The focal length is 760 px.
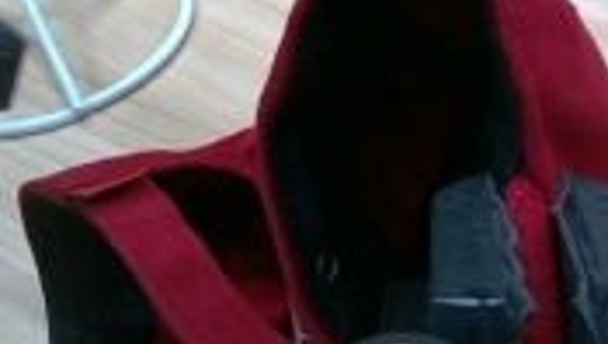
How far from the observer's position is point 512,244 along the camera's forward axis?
3.40 inches

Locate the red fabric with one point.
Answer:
(571,88)

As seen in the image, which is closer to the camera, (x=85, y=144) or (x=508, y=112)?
(x=508, y=112)

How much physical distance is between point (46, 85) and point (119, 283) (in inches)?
6.26

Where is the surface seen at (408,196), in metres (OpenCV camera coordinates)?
(0.024, 0.006, 0.170)

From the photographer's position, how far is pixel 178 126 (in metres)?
0.322

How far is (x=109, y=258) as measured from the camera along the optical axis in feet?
0.715

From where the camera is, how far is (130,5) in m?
0.385

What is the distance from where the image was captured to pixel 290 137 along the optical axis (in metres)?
0.150

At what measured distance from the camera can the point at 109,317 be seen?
223 mm

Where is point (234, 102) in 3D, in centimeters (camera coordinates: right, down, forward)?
(-2.7, -2.9, 32.7)

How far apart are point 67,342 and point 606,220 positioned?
0.570ft

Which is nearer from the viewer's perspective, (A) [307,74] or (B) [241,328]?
(A) [307,74]

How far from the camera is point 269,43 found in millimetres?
350

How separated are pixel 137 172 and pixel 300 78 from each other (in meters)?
0.075

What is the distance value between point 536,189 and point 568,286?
0.019 m

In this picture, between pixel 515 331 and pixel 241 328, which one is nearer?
pixel 515 331

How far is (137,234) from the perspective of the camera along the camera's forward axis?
0.637 feet
